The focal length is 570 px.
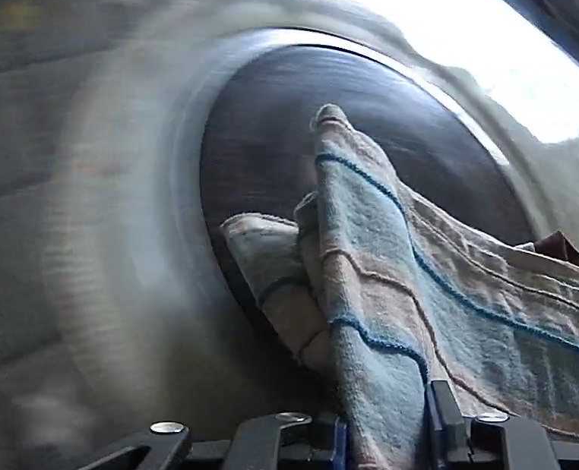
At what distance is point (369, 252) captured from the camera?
0.157m

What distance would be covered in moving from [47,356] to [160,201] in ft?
0.247

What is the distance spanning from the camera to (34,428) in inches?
6.01

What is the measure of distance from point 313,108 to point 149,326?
151 mm

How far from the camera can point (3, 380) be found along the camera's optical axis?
0.508 feet

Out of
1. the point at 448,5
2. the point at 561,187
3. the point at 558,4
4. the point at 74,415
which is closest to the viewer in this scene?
the point at 74,415

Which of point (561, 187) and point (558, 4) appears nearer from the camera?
point (561, 187)

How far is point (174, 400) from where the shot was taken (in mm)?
180

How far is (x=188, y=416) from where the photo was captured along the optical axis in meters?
0.179

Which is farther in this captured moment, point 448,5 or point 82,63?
point 448,5

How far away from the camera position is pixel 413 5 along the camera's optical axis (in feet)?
1.312

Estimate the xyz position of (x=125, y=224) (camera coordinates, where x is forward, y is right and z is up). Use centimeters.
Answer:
(20.2, -6.0, 0.4)

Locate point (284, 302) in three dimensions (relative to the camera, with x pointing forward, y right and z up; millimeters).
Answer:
(165, -2, -20)

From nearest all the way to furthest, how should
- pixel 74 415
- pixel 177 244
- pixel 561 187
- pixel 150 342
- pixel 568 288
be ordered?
1. pixel 74 415
2. pixel 150 342
3. pixel 177 244
4. pixel 568 288
5. pixel 561 187

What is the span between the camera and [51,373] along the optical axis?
16.3 cm

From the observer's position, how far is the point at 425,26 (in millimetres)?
394

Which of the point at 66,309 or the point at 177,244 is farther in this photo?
the point at 177,244

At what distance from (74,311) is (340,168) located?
0.098 m

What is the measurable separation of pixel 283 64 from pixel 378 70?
0.072 meters

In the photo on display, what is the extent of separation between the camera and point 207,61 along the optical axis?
0.870 feet

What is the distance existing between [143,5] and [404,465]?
238 mm

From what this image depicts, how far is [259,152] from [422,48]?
0.607ft

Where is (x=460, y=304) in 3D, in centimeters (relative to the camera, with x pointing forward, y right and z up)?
(18.9, 5.9, -2.4)
